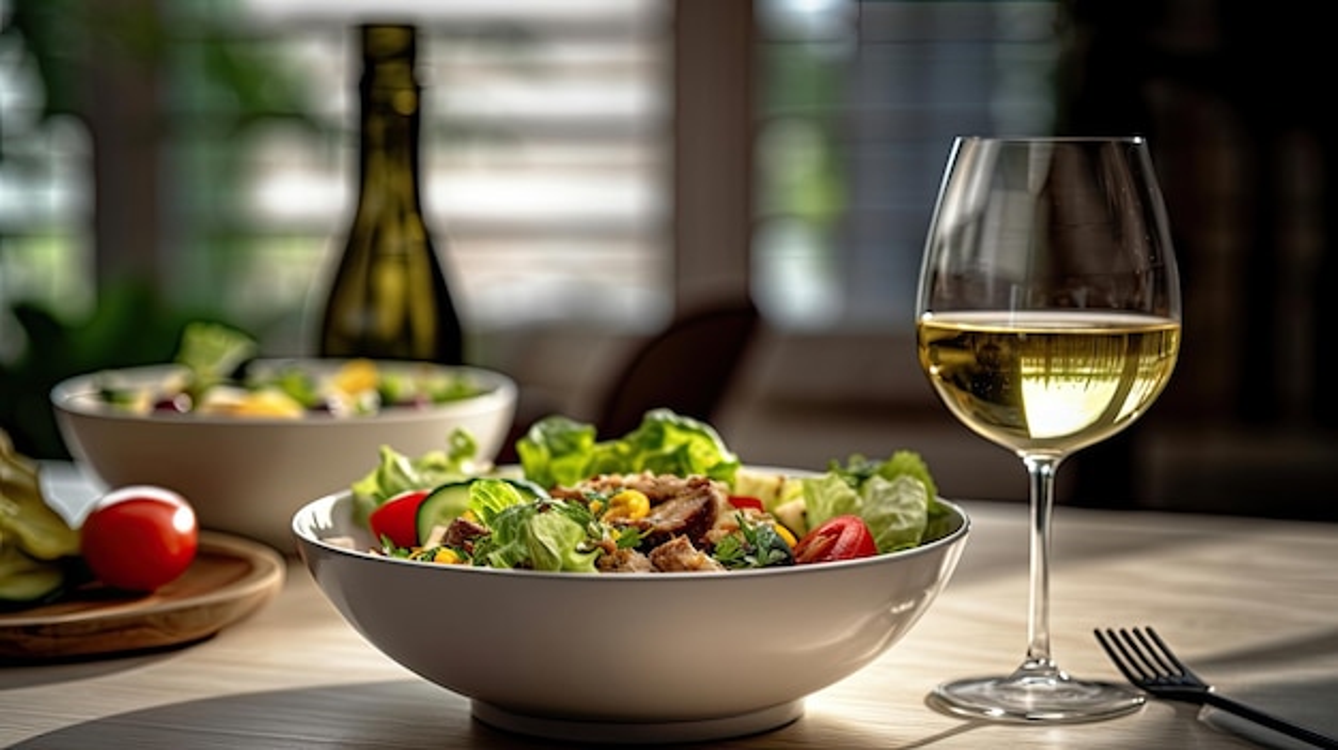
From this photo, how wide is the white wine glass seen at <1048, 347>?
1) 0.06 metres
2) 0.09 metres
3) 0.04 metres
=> 2
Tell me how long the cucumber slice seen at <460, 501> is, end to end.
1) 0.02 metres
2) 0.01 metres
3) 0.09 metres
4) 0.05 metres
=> 4
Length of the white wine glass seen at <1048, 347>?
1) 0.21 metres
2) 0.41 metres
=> 1
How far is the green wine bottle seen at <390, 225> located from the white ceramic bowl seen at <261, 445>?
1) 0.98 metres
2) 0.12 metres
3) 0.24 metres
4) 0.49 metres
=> 3
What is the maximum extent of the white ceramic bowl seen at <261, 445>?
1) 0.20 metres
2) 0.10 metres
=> 1
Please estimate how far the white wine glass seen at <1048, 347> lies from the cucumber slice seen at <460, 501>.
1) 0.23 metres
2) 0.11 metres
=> 1
